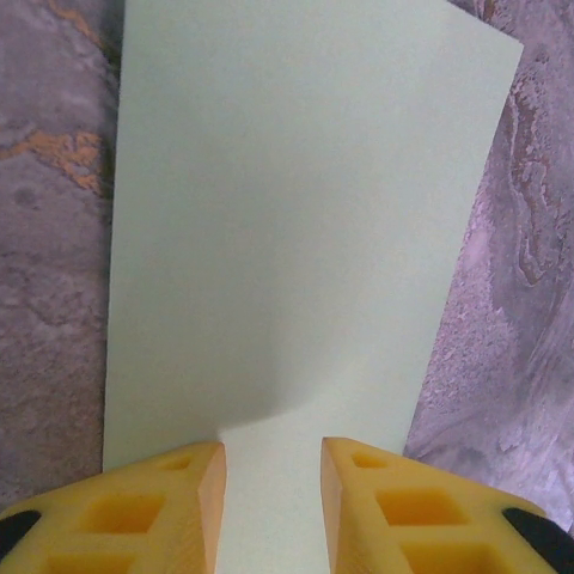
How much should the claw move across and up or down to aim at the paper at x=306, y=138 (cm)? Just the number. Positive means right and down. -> 1, -6
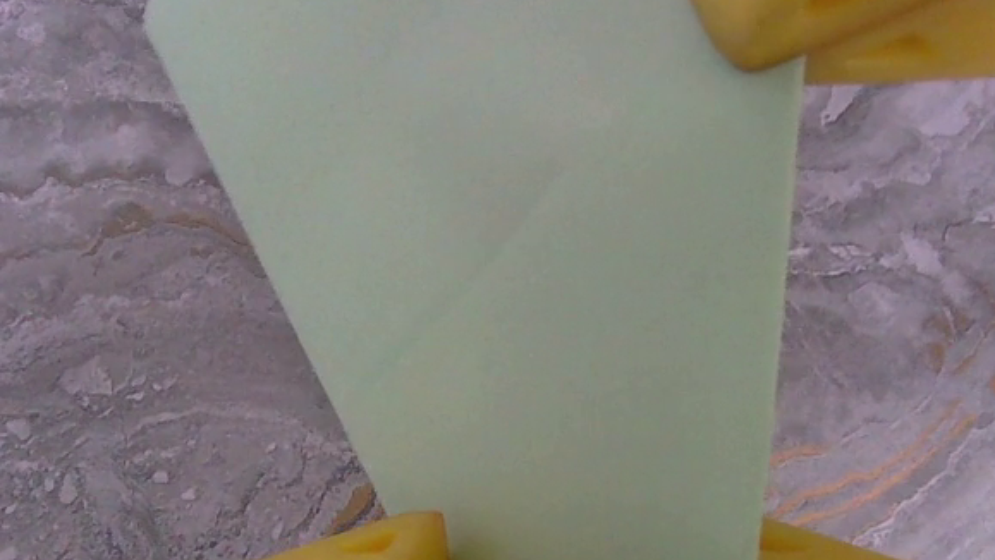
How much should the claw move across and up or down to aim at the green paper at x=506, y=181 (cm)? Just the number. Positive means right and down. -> -1, -5
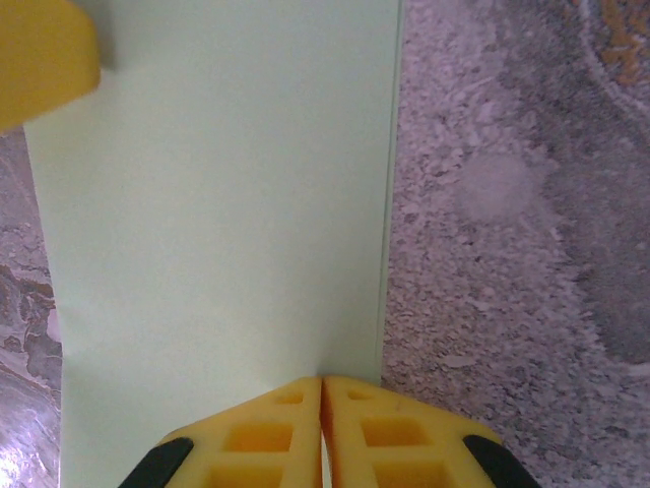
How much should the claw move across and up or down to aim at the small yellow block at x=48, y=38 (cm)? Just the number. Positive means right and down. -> -5, -8
